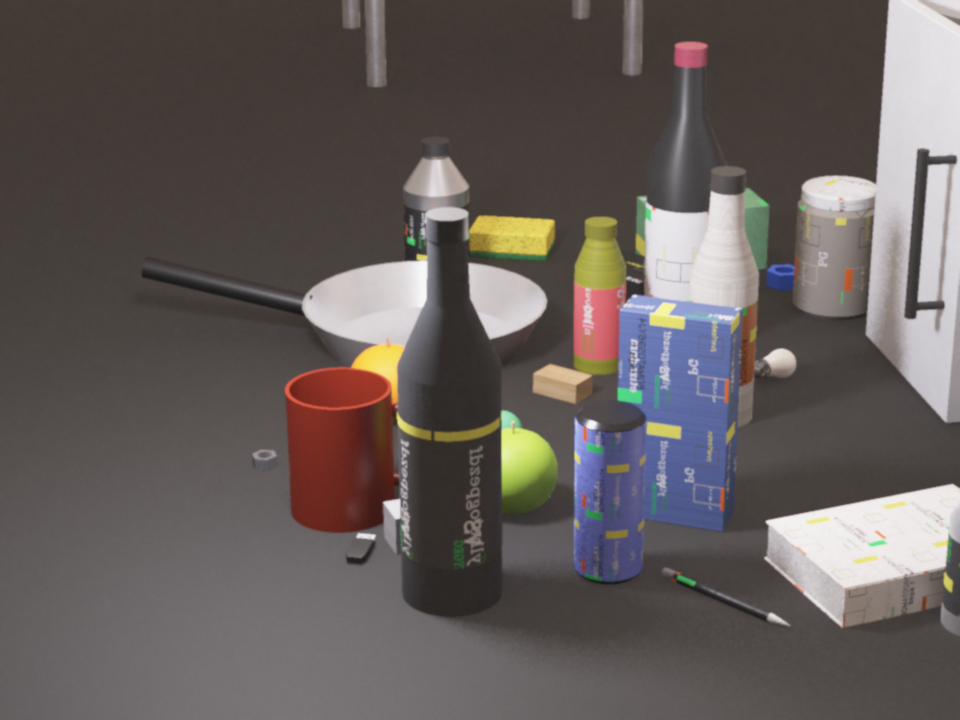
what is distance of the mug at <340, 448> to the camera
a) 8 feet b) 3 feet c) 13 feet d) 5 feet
d)
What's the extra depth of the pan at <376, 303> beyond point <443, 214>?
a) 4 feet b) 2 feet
b)
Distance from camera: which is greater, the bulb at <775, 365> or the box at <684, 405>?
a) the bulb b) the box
a)
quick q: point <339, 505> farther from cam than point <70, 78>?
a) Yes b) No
b)
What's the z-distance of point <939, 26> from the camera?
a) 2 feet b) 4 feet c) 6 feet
c)
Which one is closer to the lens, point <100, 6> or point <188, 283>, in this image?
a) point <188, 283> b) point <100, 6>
a)
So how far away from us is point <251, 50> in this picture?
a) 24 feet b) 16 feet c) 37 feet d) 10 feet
d)
